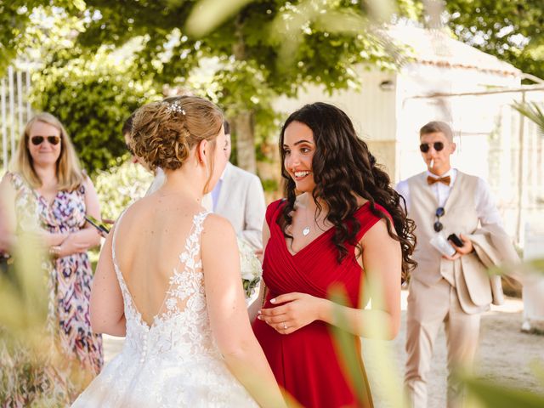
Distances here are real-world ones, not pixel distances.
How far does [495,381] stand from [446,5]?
0.21 meters

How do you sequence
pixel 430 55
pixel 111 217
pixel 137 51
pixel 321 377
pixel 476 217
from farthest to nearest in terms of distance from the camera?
1. pixel 111 217
2. pixel 137 51
3. pixel 476 217
4. pixel 321 377
5. pixel 430 55

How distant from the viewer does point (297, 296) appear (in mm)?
2139

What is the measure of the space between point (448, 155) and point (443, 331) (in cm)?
380

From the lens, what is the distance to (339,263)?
2.25 metres

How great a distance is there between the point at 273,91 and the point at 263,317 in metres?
6.59

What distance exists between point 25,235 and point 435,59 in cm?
39

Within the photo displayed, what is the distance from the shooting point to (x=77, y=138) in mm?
12953

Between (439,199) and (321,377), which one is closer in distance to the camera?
(321,377)

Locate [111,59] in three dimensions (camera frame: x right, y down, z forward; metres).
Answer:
(-2.90, -2.63, 12.84)

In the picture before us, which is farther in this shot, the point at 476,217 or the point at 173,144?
the point at 476,217

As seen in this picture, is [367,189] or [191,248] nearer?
[191,248]

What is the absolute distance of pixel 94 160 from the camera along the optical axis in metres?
12.9

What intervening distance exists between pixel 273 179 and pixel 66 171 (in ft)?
32.3

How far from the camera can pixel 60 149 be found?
4457 millimetres

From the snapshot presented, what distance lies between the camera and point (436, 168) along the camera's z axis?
422cm

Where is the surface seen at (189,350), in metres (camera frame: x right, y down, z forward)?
(-0.23, 0.41, 1.99)

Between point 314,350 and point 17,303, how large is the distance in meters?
1.85

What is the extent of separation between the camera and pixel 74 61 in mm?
11977

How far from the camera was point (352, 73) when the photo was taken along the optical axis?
8977 millimetres

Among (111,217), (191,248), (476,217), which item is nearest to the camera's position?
(191,248)

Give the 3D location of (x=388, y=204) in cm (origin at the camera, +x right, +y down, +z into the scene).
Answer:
(39, 0, 238)

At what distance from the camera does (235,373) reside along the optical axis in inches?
74.9
